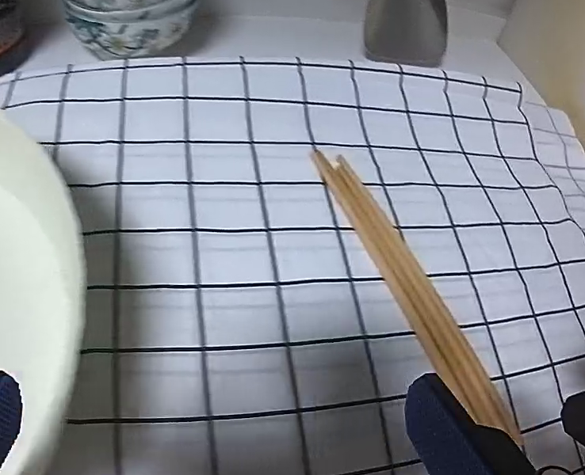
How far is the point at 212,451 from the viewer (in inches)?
8.84

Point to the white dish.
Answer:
[47, 202]

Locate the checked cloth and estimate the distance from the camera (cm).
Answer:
[254, 265], 29.4 cm

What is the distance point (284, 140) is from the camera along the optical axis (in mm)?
362

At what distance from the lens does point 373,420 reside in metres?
0.254

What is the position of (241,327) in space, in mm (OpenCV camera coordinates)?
(-28, 50, 269)

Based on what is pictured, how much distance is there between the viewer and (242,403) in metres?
0.244

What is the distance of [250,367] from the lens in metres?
0.256

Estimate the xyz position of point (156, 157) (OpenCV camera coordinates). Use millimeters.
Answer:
(-93, -56, 324)

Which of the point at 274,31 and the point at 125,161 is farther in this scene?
the point at 274,31

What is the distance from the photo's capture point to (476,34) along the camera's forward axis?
0.556 meters

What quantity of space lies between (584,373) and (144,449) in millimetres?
303

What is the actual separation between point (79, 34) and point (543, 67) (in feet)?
1.655

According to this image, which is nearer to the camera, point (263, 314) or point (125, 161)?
point (263, 314)

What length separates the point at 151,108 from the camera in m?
0.341

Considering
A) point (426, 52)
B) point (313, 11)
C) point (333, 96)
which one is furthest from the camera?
point (313, 11)

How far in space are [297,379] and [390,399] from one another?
5.6cm

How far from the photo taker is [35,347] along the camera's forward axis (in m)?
0.209

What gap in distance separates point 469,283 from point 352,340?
10.5 centimetres
